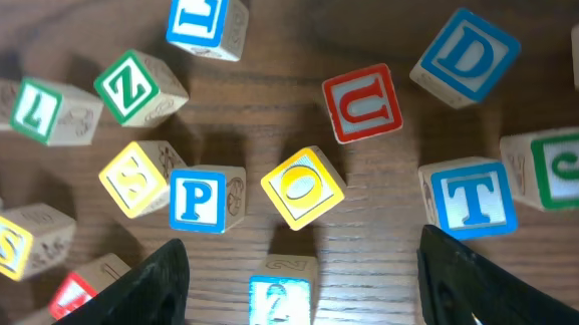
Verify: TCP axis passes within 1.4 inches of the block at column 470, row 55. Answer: no
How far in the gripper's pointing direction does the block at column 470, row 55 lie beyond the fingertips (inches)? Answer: approx. 2.7 inches
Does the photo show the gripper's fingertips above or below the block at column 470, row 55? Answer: below
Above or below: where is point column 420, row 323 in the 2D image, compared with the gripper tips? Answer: below
